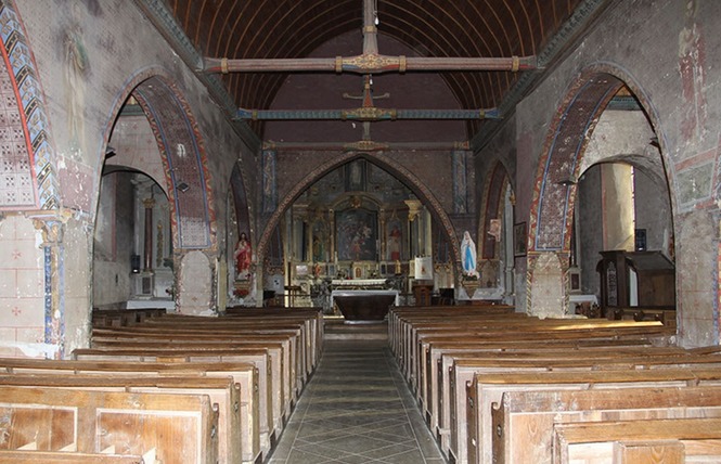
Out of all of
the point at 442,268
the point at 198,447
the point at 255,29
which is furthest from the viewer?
the point at 442,268

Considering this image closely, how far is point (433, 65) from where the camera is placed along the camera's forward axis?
10039 mm

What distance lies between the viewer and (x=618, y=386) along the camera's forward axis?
3561mm

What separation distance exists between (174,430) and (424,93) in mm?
14957

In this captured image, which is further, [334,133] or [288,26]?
[334,133]

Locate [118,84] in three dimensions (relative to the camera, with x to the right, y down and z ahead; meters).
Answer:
(-2.83, -1.73, 7.19)

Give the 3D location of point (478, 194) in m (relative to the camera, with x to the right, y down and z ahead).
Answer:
(3.11, -0.98, 16.17)

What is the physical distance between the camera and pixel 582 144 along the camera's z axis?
33.7 ft

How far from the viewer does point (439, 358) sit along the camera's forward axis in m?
5.27

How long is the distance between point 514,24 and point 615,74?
3.71 metres

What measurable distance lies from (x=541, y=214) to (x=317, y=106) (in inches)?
321

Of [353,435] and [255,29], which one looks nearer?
[353,435]

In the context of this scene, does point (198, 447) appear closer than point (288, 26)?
Yes

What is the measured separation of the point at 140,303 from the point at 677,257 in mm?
13322

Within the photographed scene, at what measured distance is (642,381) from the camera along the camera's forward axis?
11.5 feet

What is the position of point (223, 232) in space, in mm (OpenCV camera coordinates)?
(-2627, 10, 11820)

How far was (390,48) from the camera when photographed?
16.6 meters

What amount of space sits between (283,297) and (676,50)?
53.6 feet

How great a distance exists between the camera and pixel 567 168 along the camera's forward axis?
1054 centimetres

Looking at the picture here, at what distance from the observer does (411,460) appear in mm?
4844

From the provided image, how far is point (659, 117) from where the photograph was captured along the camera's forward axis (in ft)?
22.0

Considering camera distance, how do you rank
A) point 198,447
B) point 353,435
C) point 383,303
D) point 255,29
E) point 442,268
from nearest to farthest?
point 198,447
point 353,435
point 255,29
point 383,303
point 442,268

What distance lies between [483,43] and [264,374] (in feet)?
31.7
